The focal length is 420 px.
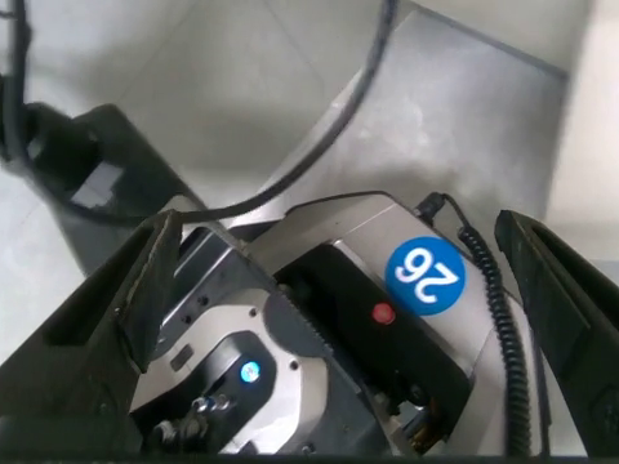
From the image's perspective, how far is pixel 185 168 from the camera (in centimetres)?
79.5

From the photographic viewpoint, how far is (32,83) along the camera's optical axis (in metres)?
0.54

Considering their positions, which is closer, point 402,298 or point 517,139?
point 402,298

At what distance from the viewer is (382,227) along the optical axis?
55.4 cm

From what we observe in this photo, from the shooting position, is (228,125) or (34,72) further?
(228,125)

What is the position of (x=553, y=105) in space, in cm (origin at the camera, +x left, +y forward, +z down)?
(-42.7, 73.1, -22.3)

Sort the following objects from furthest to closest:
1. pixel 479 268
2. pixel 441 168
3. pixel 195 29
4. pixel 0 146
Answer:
pixel 441 168
pixel 195 29
pixel 479 268
pixel 0 146

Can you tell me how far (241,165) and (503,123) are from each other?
51.4 centimetres

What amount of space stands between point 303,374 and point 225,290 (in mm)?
114

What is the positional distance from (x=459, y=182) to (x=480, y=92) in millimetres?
182

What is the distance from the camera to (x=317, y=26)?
0.78 metres

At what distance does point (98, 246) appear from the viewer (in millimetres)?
445

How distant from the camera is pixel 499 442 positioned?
438 millimetres

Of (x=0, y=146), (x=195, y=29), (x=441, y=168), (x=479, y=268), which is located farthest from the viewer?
(x=441, y=168)

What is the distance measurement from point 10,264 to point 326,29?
680mm

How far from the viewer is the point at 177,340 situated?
394mm

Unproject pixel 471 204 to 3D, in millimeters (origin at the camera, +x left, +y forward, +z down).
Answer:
(-288, 752, -50)

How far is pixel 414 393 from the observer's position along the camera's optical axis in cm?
49.0

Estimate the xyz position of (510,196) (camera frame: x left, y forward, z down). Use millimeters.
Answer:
(-346, 727, -62)

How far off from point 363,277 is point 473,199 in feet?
1.06

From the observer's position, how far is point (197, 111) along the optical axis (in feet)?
2.40

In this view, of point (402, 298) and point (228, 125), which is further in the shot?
point (228, 125)

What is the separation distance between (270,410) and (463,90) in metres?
0.71
